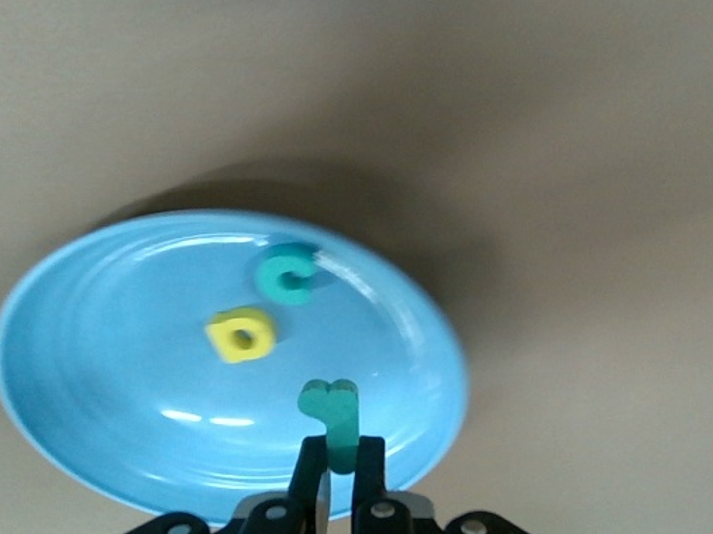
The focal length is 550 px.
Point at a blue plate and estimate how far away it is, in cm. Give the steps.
Position in the image: (113, 381)
Edges: (5, 405), (445, 319)
Apparent size = √((445 - 5)² + (405 - 319)²) = 448 px
Actual size ≈ 19.1 cm
Distance = focal length · actual size / apparent size = 550 · 19.1 / 448 = 23.4 cm
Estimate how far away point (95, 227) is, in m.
0.21
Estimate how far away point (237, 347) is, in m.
0.23
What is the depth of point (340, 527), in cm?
34.2
